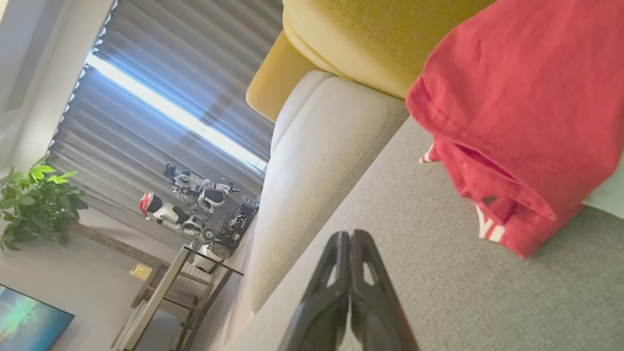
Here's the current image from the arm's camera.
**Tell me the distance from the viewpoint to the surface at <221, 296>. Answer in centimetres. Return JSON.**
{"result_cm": 273.6}

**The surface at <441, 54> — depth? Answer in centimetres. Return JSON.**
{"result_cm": 22.3}

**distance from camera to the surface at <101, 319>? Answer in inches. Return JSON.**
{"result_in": 108.9}

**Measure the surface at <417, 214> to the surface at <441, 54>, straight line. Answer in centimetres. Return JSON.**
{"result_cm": 11.7}

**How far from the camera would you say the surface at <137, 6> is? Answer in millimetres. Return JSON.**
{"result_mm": 3507}

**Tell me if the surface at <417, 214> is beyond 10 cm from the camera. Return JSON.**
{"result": true}

